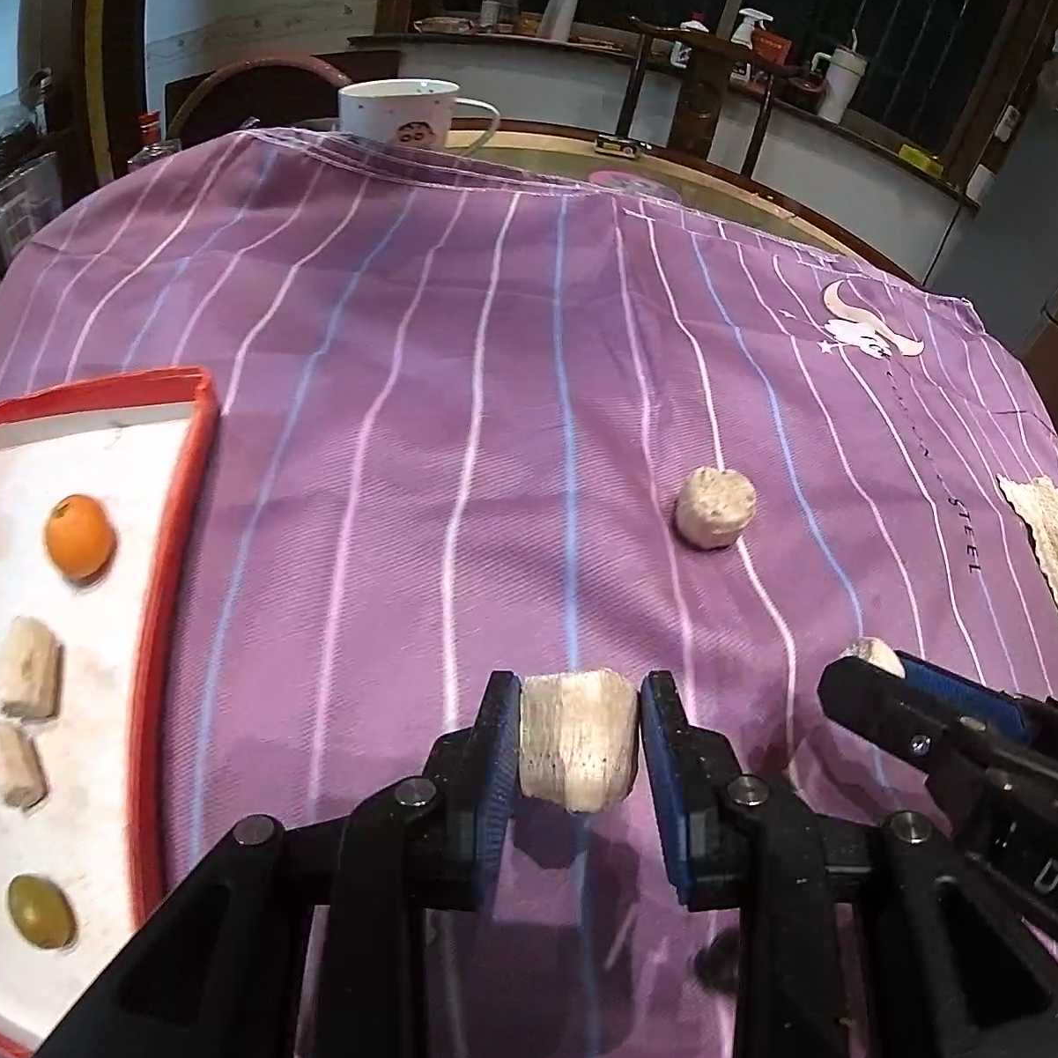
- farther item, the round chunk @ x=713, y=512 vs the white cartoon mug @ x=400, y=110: the white cartoon mug
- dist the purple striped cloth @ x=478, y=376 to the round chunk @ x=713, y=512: 13.3 centimetres
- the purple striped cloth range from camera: 25.6 centimetres
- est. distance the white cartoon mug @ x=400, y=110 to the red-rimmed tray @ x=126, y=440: 31.5 centimetres
